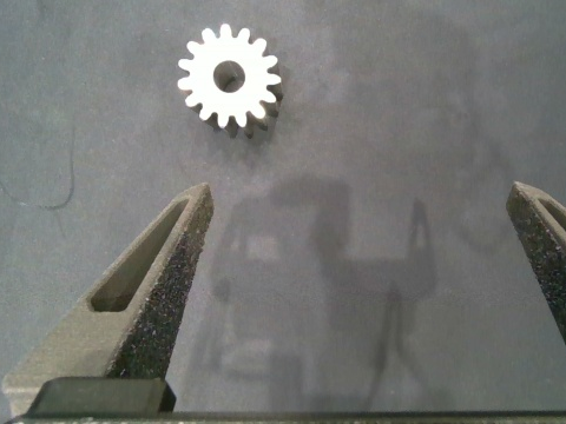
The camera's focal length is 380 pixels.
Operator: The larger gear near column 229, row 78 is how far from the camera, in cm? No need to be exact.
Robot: 21 cm.
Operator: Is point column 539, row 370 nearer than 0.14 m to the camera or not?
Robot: Nope.
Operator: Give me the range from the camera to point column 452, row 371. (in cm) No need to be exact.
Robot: 23 cm.
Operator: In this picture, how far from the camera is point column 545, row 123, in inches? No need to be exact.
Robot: 9 in.
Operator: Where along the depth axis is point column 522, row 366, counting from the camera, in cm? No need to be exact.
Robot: 23 cm.
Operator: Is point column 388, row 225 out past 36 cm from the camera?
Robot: Nope.
